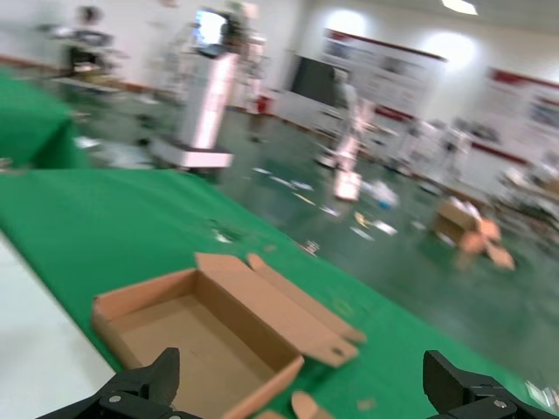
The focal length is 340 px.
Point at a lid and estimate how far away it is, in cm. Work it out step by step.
Position in the image: (292, 322)
Edges: (201, 253), (344, 362)
Size in the image = sqrt((344 - 201)**2 + (362 - 253)**2) = 180 px
True size ~ 32.3 cm
Distance from the camera = focal length * true size / size in the image = 340 * 32.3 / 180 = 61.0 cm
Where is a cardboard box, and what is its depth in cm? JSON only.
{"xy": [241, 329], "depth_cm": 54.9}
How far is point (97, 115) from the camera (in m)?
4.338
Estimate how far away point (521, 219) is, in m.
5.809
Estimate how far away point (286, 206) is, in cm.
360.1
